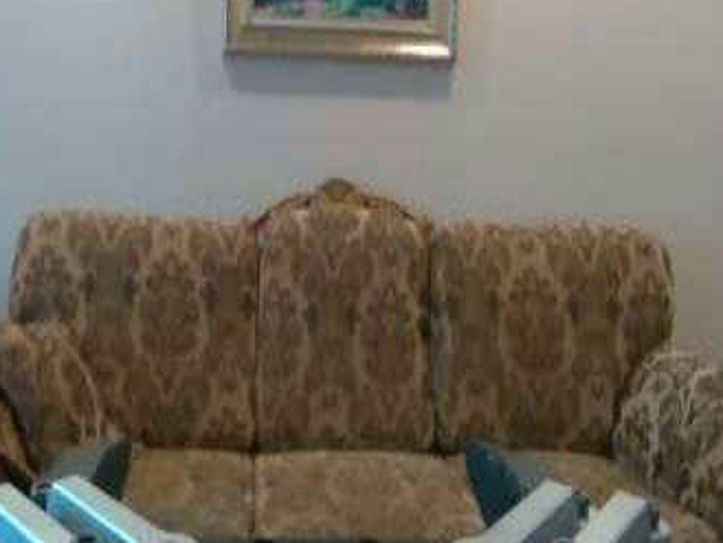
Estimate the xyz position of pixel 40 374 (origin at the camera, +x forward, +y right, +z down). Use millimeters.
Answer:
(1635, -769, 186)

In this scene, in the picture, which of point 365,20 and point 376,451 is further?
point 365,20

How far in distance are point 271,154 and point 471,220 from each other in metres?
0.671

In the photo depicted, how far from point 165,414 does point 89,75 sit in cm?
90.2

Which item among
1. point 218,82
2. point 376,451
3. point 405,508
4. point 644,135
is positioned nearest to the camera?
point 405,508

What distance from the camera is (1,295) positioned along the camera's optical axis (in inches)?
88.24

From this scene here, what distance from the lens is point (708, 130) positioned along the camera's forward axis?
263.8 cm

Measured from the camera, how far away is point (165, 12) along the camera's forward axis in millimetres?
2292

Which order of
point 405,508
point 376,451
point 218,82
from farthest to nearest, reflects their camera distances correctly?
point 218,82 → point 376,451 → point 405,508

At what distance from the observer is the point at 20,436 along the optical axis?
159.1 cm

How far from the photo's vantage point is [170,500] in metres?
1.677

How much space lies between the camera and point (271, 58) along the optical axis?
236.8cm

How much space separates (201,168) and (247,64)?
0.303m

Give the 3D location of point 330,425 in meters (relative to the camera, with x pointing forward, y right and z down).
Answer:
(2.094, -0.098, 0.329)

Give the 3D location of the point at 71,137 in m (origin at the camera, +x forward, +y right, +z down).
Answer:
(2.263, -0.968, -0.336)

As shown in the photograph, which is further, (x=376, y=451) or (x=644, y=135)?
(x=644, y=135)

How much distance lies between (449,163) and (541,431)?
28.80 inches

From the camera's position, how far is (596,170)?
2.583m

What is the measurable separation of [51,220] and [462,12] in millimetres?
1444

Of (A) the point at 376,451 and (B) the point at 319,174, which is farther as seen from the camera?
(B) the point at 319,174

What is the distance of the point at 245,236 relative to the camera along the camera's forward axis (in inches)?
85.19

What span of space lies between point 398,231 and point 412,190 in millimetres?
277

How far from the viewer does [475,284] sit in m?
2.218
